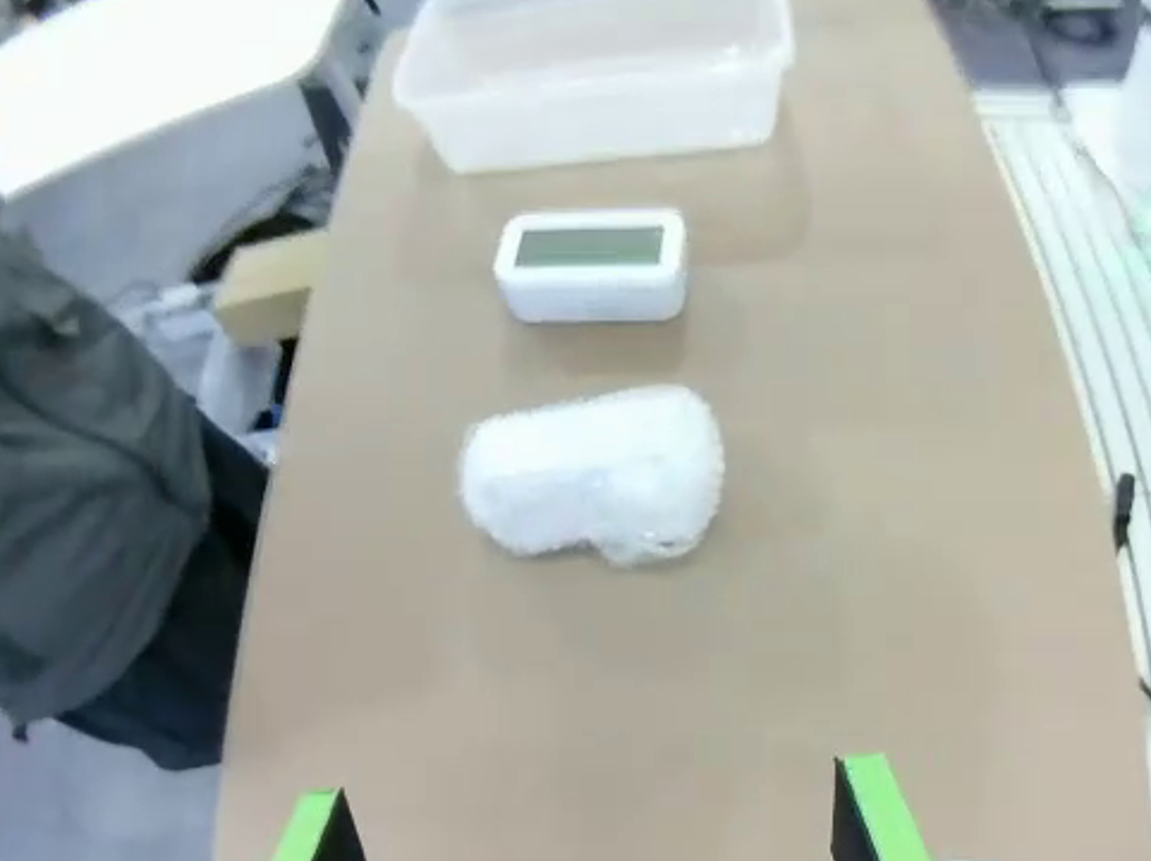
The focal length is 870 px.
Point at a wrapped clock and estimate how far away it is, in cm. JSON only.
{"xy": [597, 472], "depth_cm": 49.3}
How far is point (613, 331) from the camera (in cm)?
63.0
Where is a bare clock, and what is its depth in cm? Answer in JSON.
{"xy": [592, 261], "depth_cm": 60.0}
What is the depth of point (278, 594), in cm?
59.2
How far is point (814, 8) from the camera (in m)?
0.76
